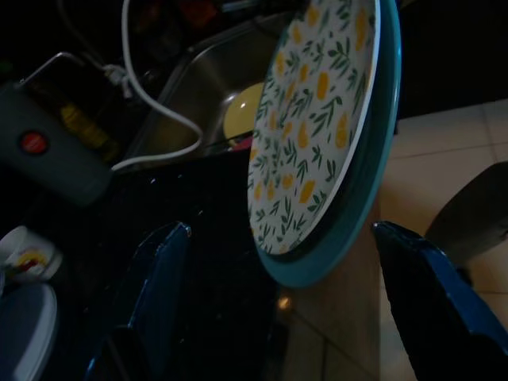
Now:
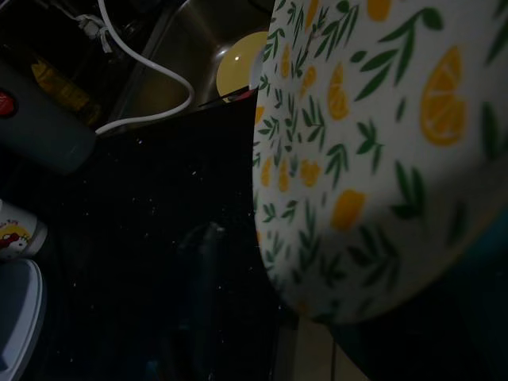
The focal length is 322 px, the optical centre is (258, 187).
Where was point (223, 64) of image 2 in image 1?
[230, 109]
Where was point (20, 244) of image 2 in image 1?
[38, 268]
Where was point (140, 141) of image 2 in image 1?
[153, 180]
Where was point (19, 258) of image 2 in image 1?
[35, 282]
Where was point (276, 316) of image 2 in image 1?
[265, 340]
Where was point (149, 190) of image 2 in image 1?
[159, 224]
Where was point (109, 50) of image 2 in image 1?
[129, 95]
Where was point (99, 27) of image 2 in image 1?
[122, 75]
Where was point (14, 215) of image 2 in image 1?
[35, 242]
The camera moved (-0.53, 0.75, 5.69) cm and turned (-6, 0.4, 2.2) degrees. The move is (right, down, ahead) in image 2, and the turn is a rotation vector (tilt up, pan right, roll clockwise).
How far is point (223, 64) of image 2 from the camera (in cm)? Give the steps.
Same point in image 1: (230, 109)
Lens distortion: small
Corrected for the turn = (230, 109) rotated by (6, -0.4, -2.2) degrees = (223, 73)
Shift in y = 73 - 64 = 9 px, too small to triangulate
Depth ~ 88.3 cm
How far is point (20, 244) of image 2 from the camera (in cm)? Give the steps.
Same point in image 1: (38, 268)
Lens distortion: small
Corrected for the turn = (38, 268) rotated by (6, -0.4, -2.2) degrees = (42, 241)
Shift in x = 42 - 20 = 22 px
Pixels from centre = 42 - 258 = -216 px
Depth = (focal length * move right - pixels from centre * move ahead) / shift = (322 * (-0.53) - (-216) * 5.69) / 22 = (-170.66 - (-1229.04)) / 22 = 1058.38 / 22 = 48.1 cm
